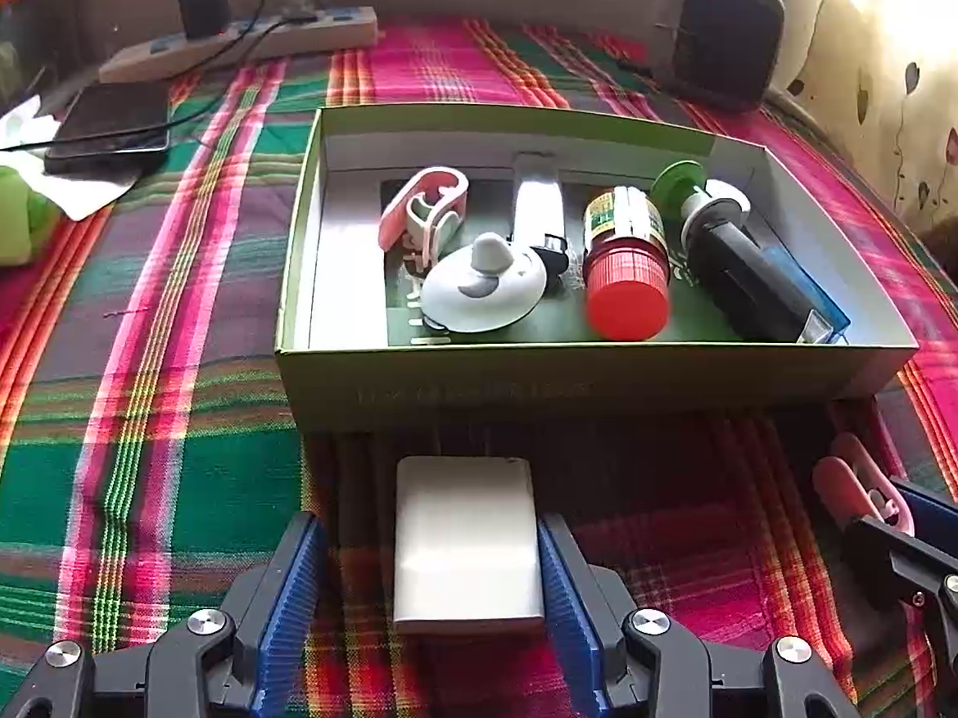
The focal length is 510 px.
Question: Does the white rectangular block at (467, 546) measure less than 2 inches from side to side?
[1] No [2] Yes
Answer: 2

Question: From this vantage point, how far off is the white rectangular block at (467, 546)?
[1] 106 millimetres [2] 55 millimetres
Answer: 1

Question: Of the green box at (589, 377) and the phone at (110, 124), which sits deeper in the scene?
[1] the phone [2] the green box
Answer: 1

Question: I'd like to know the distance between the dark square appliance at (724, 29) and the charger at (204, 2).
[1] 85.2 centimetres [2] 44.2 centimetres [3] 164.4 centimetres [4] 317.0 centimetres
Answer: 2

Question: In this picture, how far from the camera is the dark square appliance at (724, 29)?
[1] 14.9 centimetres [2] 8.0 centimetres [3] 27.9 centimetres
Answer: 3

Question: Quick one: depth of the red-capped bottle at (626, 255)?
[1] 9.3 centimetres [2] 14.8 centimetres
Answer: 2

